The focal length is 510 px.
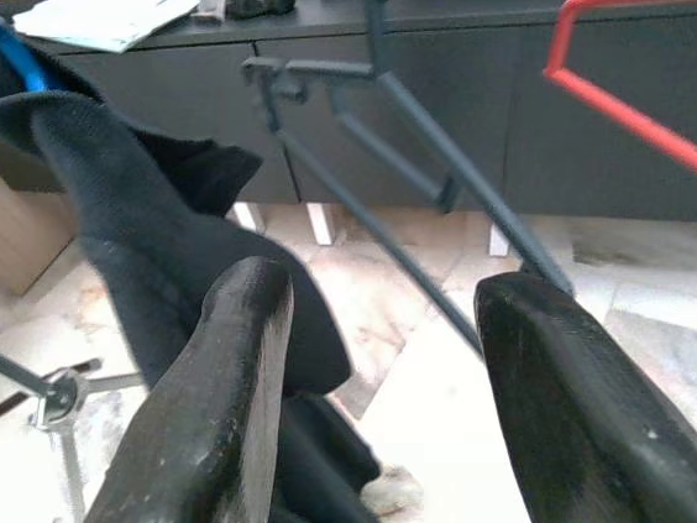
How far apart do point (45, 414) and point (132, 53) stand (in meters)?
0.582

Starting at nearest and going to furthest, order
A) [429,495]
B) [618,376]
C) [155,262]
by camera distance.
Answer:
[618,376]
[155,262]
[429,495]

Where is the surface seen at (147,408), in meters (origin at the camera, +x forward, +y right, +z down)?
(0.062, -0.025, 0.018)

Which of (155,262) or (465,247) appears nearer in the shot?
(155,262)

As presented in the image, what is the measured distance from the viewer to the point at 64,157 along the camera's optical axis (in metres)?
0.197

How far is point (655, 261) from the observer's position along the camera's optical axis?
1.024 metres

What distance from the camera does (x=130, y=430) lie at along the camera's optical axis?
0.061 metres

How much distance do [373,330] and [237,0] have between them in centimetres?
64.0

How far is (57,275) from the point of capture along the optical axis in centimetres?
129.0

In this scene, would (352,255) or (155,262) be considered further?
(352,255)

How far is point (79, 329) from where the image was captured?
114.4cm

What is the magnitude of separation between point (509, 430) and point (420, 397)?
85.5 cm

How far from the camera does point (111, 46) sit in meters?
0.806

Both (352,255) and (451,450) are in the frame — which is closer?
(451,450)

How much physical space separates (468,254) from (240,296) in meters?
1.079

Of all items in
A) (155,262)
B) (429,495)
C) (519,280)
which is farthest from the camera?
(429,495)

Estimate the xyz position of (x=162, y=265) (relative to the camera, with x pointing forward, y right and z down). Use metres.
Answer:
(0.200, -0.074, 0.002)

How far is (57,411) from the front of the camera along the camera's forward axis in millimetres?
660

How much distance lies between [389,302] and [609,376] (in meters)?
1.009

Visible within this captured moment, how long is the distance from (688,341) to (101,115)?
1.013 meters

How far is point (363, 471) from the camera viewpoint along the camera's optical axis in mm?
702

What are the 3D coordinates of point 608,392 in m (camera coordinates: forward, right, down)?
(0.060, 0.032, 0.016)

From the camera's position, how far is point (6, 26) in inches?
7.72
